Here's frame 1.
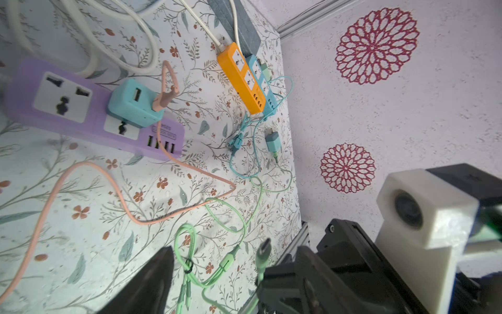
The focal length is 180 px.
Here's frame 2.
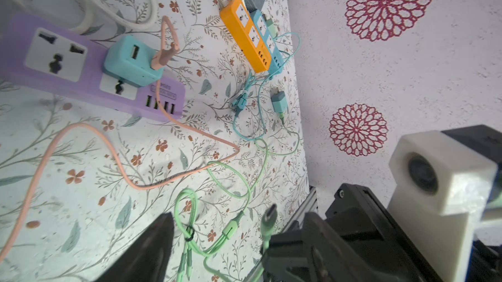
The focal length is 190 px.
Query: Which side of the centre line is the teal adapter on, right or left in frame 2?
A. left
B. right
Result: A
